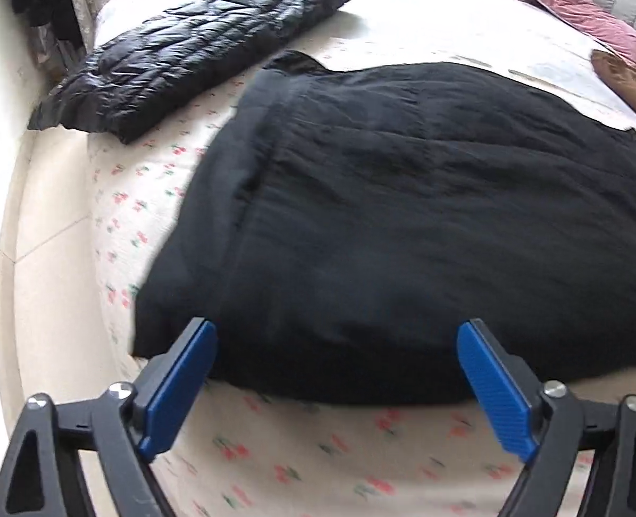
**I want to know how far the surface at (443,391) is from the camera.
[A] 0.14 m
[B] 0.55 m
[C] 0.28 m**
A

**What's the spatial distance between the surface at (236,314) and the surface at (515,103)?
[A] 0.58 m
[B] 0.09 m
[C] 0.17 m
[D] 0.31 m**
D

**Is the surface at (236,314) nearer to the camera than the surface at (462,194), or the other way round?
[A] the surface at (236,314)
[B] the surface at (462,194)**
A

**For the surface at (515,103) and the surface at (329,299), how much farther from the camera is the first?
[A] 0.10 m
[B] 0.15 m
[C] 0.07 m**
A

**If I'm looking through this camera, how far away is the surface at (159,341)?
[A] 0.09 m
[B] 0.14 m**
B

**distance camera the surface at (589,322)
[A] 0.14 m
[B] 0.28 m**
A

